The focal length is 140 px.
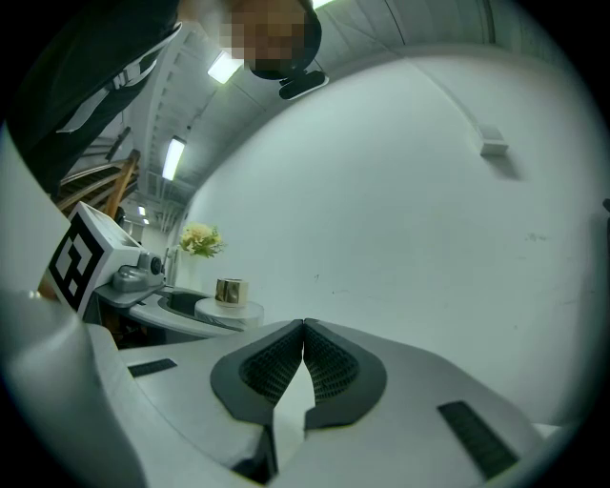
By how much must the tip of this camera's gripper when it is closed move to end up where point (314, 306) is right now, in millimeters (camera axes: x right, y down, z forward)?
(31, 128, 274)

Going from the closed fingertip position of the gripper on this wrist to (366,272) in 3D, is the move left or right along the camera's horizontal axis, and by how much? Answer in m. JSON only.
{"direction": "right", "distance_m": 0.154}

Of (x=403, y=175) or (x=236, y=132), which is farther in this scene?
(x=236, y=132)

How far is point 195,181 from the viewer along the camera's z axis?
242.2 cm

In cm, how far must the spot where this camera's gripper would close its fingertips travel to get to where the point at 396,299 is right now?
27.1

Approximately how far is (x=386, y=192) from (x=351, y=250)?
0.604 feet

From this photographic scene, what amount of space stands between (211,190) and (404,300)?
195.6cm

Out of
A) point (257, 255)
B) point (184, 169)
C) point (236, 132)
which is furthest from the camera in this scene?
point (184, 169)

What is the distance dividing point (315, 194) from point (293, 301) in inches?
14.32

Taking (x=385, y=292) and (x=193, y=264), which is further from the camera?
(x=193, y=264)

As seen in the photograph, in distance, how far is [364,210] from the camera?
368 mm

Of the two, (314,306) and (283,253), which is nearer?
(314,306)

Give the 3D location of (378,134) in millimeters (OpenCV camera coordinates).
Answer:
(253, -368, 393)

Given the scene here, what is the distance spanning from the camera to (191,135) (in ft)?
4.75

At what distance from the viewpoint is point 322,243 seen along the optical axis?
1.378 ft

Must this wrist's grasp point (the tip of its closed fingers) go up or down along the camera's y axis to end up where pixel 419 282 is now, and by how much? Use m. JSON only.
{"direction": "down", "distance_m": 0.033}

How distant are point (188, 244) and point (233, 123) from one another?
6.224ft

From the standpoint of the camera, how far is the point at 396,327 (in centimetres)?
25.0

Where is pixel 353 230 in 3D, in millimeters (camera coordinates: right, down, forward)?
(129, -31, 374)

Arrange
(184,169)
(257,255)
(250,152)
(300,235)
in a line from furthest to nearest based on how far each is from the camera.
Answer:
(184,169) > (250,152) > (257,255) > (300,235)

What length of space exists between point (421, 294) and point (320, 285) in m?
0.25

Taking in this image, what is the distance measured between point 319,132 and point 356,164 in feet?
1.05

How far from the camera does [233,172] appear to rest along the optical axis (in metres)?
1.13

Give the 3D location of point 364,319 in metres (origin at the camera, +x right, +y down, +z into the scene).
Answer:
(0.137, 0.181, 0.294)

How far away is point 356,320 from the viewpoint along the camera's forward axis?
0.30 m

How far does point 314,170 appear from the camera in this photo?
526 mm

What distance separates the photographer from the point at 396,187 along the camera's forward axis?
32.7 centimetres
